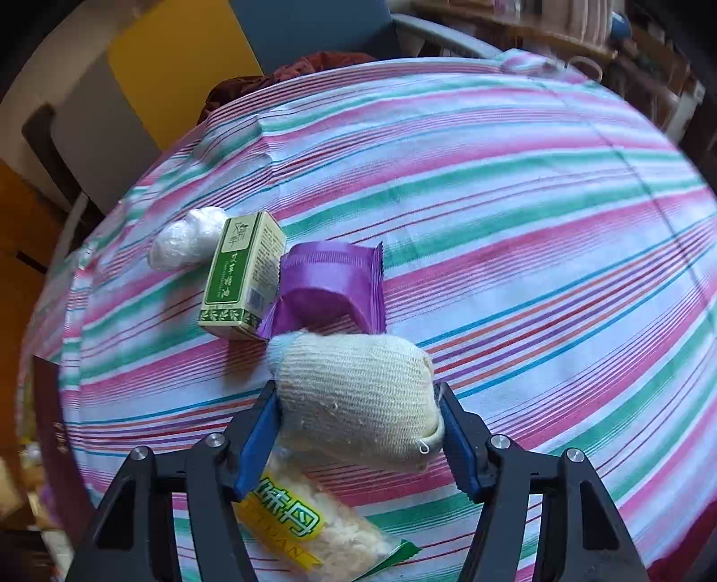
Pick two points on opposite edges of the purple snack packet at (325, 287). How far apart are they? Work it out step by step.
Real span ≈ 4.8 cm
Endpoints: (278, 290), (382, 285)
Span in the image = √((382 - 278)² + (290 - 285)²) = 104 px
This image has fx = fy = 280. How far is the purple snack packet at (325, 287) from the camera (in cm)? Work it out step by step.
Distance = focal length × real span / span in the image = 280 × 4.8 / 104 = 12.9 cm
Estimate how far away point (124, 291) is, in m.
0.199
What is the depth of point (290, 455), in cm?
12.6
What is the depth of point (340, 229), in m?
0.167
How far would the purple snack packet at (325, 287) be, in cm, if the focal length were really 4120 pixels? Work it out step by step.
Distance = focal length × real span / span in the image = 4120 × 4.8 / 104 = 190.2 cm
